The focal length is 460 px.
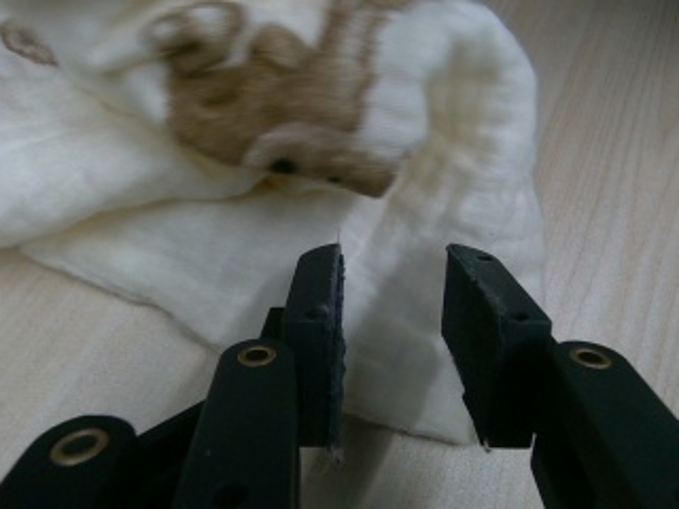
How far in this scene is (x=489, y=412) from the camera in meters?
0.074

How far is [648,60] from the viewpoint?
0.170 m

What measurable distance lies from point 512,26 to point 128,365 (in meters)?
0.170

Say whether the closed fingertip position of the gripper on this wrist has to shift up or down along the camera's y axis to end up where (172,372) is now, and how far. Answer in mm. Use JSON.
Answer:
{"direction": "down", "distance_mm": 21}

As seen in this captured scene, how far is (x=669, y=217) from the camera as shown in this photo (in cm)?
14.4

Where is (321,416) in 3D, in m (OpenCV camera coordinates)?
(-0.003, 0.025, 0.071)

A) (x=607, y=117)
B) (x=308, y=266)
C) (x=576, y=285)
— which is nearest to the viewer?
(x=308, y=266)

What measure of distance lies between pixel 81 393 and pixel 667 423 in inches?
4.45

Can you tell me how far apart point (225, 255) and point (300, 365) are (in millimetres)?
51

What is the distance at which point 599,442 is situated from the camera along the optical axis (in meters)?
0.051

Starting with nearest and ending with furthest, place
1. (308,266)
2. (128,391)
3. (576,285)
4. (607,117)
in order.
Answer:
1. (308,266)
2. (128,391)
3. (576,285)
4. (607,117)

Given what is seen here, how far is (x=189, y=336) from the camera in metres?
0.115

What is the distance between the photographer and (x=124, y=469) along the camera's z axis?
5.2cm

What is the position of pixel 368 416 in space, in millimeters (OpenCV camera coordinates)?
(7, 39, 111)

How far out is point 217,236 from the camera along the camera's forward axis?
0.122m

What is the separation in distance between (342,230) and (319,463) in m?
0.057

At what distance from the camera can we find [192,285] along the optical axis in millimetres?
118

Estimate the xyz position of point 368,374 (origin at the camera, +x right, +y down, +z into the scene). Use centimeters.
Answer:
(0.7, 3.0, 11.3)

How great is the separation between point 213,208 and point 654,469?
108 millimetres

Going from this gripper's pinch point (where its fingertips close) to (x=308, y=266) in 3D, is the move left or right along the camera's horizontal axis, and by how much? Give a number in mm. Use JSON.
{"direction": "left", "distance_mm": 19}

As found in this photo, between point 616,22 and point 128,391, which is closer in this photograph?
point 128,391

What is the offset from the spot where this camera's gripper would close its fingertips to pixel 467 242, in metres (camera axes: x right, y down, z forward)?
(0.019, -0.010, 0.002)

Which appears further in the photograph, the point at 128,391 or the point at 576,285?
the point at 576,285

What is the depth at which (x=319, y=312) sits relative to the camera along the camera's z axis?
0.072 m

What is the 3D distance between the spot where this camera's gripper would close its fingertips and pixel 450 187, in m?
0.030

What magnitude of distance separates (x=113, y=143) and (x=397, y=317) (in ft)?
0.272
